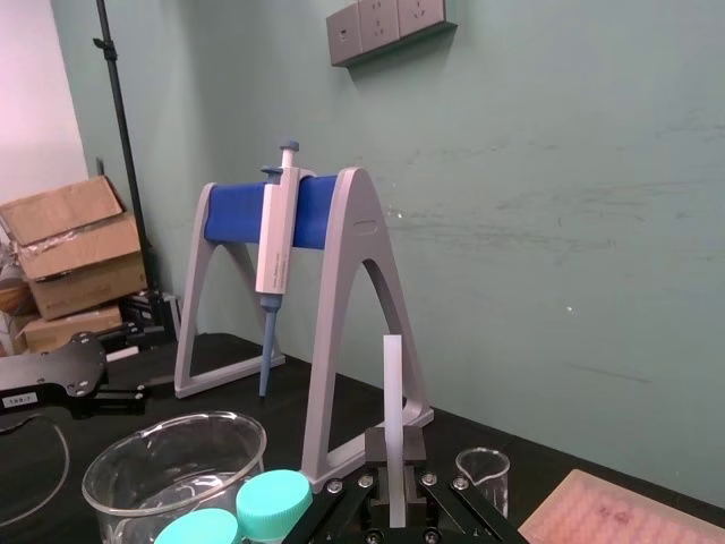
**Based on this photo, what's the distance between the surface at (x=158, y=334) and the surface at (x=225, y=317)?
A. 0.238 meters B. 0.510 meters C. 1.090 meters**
C

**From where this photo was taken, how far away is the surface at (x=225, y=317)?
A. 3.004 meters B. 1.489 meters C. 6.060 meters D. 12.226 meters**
B

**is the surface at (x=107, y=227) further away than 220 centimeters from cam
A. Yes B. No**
B

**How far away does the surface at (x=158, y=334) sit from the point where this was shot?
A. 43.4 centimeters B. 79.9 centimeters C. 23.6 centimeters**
A

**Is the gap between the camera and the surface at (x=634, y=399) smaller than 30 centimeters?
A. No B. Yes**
A

